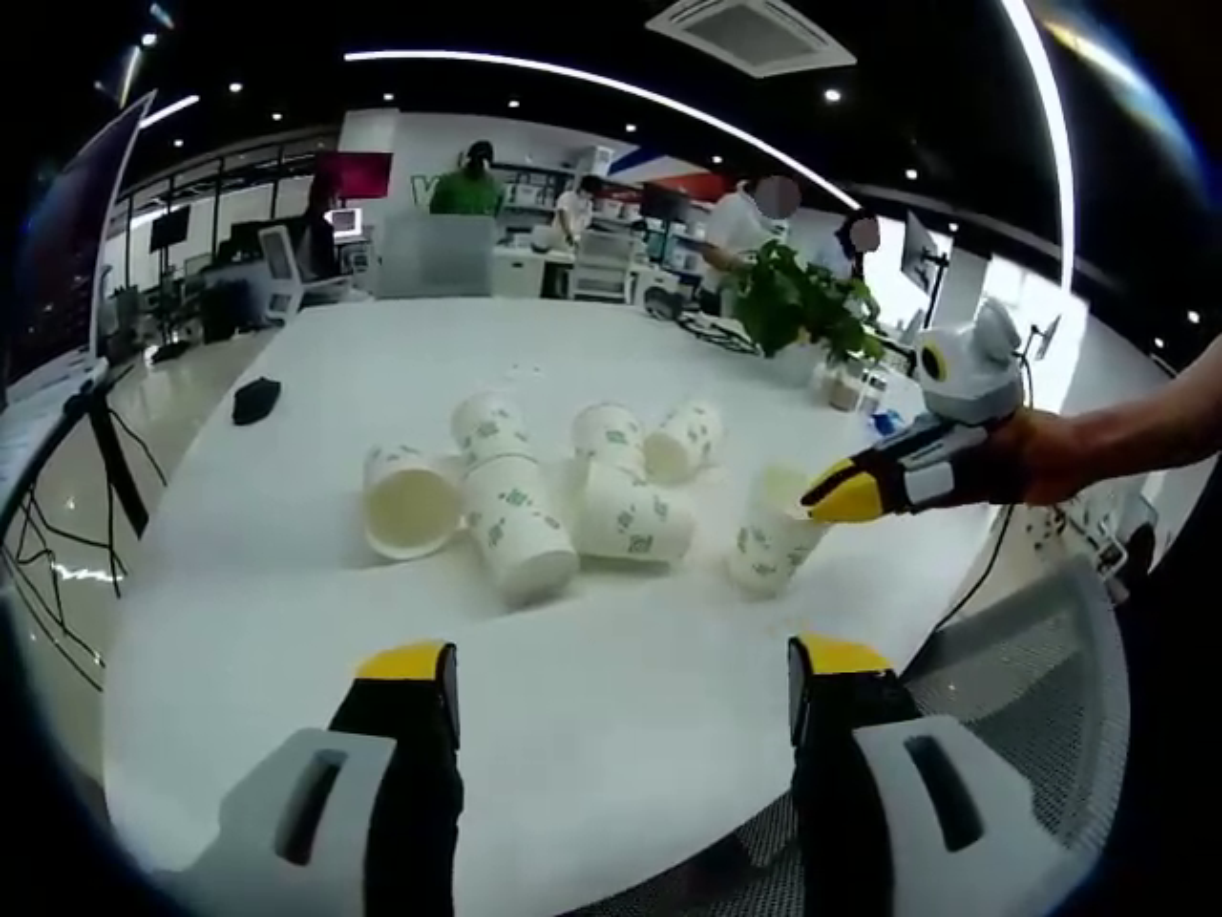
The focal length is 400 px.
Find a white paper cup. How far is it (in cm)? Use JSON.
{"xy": [520, 533], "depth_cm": 23.9}
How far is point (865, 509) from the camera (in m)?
0.229
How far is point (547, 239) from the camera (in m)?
3.570
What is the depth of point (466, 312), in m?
0.868
